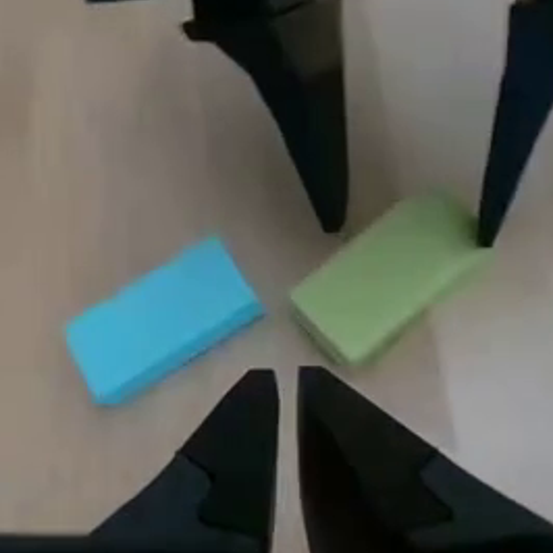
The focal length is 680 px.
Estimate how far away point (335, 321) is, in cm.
20.6
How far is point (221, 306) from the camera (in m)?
0.213
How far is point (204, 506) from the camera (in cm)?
6.3
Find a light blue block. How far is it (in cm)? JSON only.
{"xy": [190, 304], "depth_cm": 21.6}
